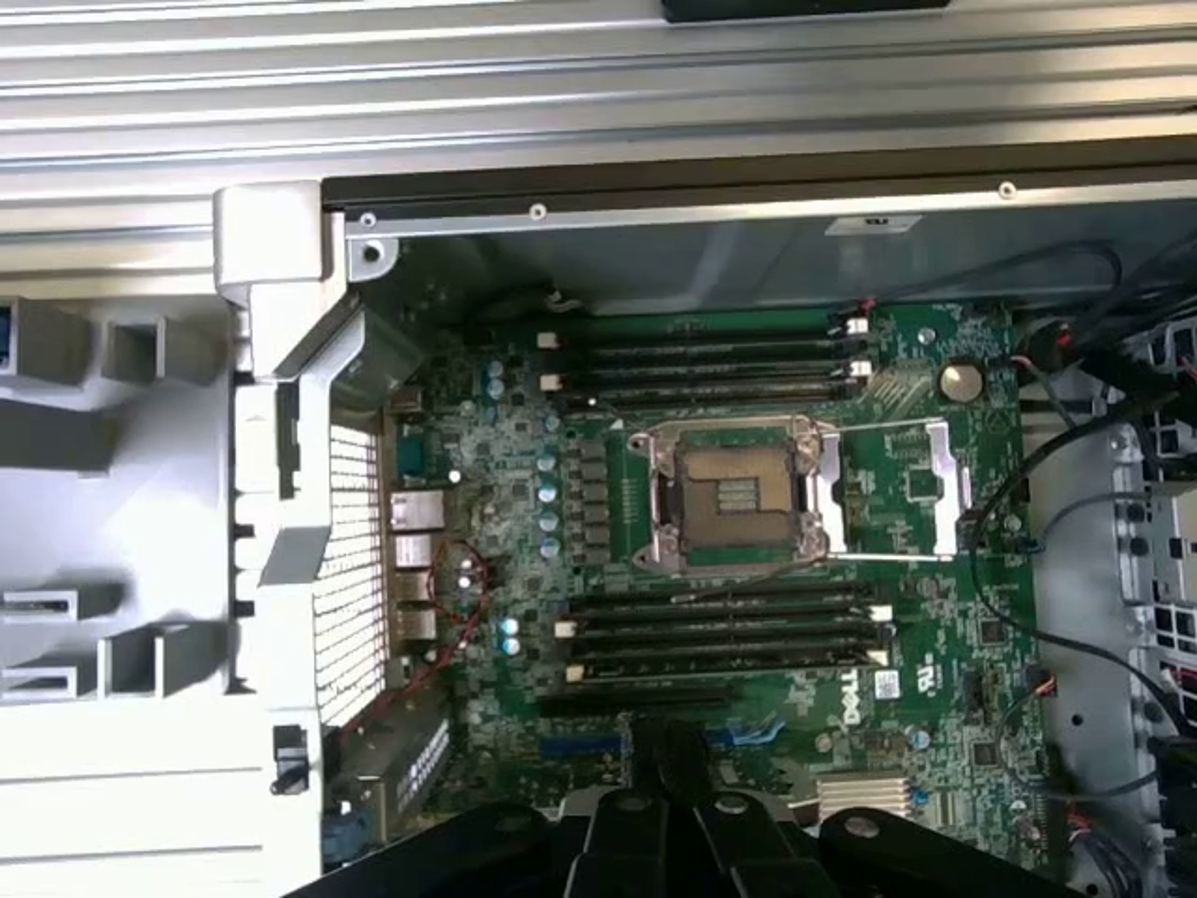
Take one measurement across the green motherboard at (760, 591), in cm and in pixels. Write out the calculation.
Actual size ≈ 26.0 cm
Edges: (441, 600), (972, 586)
Apparent size = √((972 - 441)² + (600 - 586)²) = 531 px
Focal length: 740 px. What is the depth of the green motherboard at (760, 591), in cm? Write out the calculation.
Distance from the camera = focal length · actual size / apparent size = 740 · 26.0 / 531 = 36.2 cm
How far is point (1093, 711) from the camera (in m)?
0.368
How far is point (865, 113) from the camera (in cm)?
39.1
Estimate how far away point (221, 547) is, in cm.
37.4
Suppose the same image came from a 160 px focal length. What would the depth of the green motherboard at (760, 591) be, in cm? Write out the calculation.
Distance from the camera = focal length · actual size / apparent size = 160 · 26.0 / 531 = 7.8 cm
